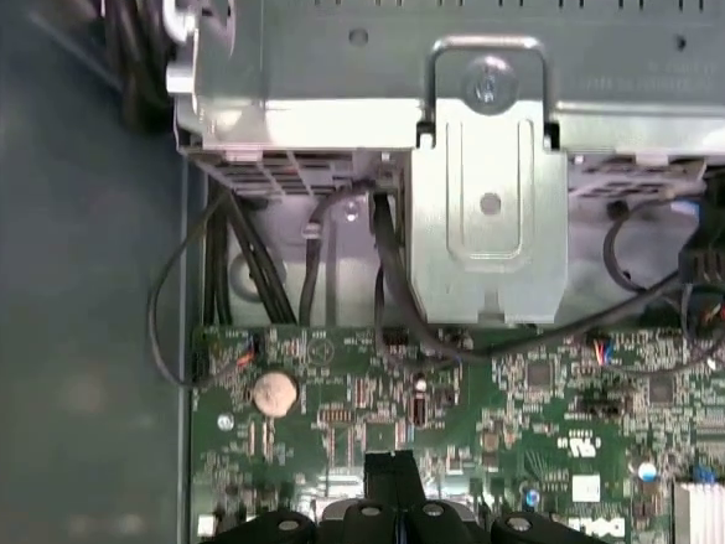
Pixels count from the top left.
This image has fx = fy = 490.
Is the spot at pixel 102,223 set back farther from the camera than the spot at pixel 566,503?
No.

Report the depth value at the spot at pixel 65,443. In inches, please. Answer in a sentence.
The distance from the camera to the spot at pixel 65,443 is 5.5 inches.

Estimate how far from the lens the spot at pixel 67,122 is. In inches, please. Answer in a sentence.
Judging by eye, the spot at pixel 67,122 is 5.5 inches from the camera.

From the camera's point of view, is the spot at pixel 524,485 more than 6 inches away?
Yes.

Where along the depth axis is the spot at pixel 238,93, counting from the camera? In inches, please. Answer in a sentence.
From the viewpoint of this photo, the spot at pixel 238,93 is 4.8 inches away.

Give the 3D distance separating the spot at pixel 20,141 and the spot at pixel 102,223. In inches, please. Answer in a sentence.
distance from the spot at pixel 20,141 to the spot at pixel 102,223 is roughly 1.6 inches

Give me the range from the camera to the spot at pixel 20,141. In inches, please. Answer in a sentence.
The camera is separated from the spot at pixel 20,141 by 4.8 inches.

